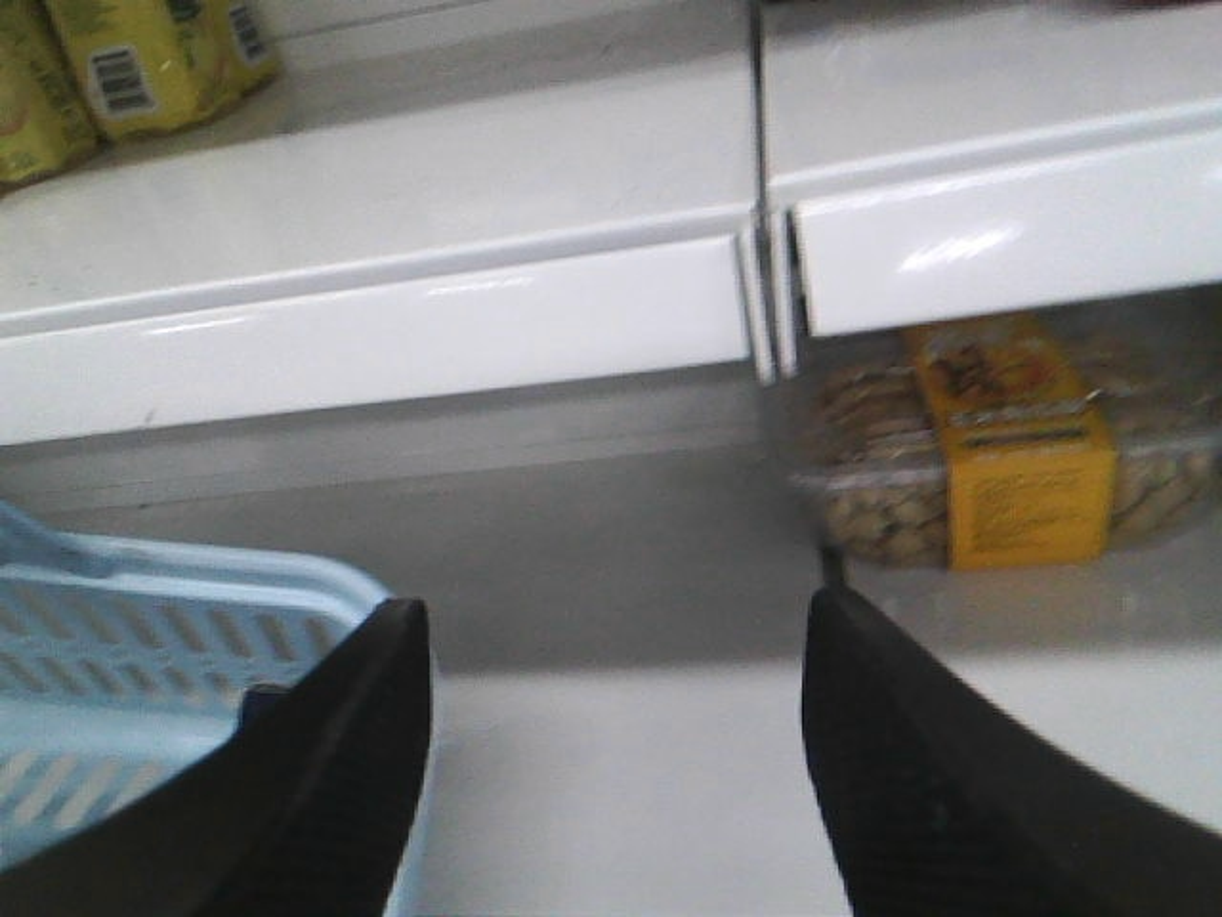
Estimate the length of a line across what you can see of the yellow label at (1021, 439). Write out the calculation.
Actual size: about 7.4 cm
Edge pixels: (945, 454), (1104, 423)
Apparent size = sqrt((1104 - 945)^2 + (454 - 423)^2) = 162 px
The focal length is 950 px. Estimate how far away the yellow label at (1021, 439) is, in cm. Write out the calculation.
Distance = focal length * actual size / apparent size = 950 * 7.4 / 162 = 43.4 cm
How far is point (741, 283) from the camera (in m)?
0.213
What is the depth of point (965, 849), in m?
0.074
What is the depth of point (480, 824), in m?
0.451
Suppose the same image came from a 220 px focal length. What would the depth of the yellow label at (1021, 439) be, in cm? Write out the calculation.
Distance = focal length * actual size / apparent size = 220 * 7.4 / 162 = 10.0 cm
